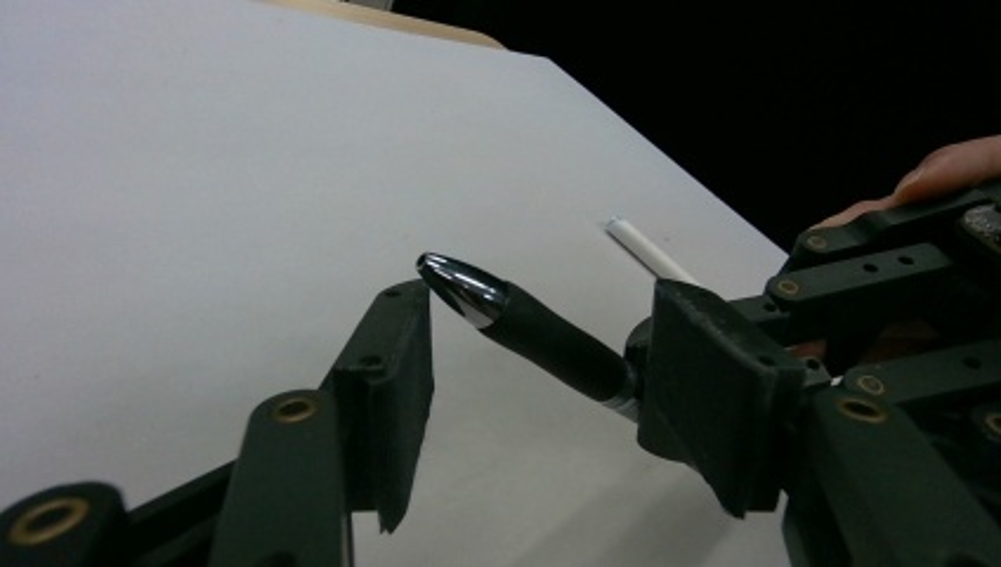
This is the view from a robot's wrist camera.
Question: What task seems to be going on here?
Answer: Grasping a pen with a gripper

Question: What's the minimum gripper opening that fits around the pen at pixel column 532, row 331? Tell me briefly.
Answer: Looks like 11 mm.

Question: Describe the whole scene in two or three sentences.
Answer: Two dark gripper jaws reach in over a pale, plain surface, with a black pen with a shiny silver tip between them. A thin white stick-like object lies behind the right jaw, and more dark mechanical linkages and part of a person's hand are at the right. The background beyond the surface is mostly black.

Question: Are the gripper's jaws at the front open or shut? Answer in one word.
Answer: Open

